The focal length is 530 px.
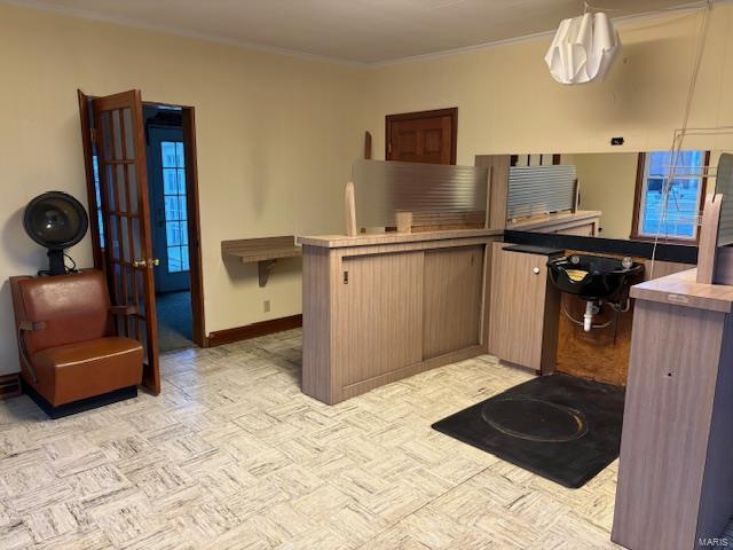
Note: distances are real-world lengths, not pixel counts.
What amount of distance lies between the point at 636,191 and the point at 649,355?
200cm

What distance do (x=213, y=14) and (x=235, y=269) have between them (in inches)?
83.3

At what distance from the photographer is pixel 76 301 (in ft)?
11.8

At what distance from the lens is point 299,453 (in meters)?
2.94

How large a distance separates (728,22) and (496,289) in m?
2.32

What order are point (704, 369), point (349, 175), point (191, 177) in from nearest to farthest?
point (704, 369) < point (191, 177) < point (349, 175)

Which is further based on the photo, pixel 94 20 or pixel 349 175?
pixel 349 175

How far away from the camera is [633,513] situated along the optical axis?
215 cm

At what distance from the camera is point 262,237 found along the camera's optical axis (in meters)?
5.03

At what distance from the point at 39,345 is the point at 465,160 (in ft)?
12.1

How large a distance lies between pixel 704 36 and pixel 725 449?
2.68m

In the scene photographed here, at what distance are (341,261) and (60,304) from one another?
1892 mm

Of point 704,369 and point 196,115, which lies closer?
point 704,369

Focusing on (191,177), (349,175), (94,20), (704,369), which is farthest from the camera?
(349,175)

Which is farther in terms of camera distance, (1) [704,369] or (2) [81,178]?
(2) [81,178]

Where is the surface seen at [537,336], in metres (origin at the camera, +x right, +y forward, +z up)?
(1.30, 4.04, -0.46)

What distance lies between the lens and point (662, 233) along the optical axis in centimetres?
350

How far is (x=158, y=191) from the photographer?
6480mm

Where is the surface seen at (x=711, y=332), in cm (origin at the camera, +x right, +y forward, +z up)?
(122, 188, -20)

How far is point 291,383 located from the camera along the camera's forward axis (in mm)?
3949

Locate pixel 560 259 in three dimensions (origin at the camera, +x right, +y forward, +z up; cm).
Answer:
(141, 387, 11)

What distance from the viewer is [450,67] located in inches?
192

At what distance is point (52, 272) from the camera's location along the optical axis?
3.66 metres
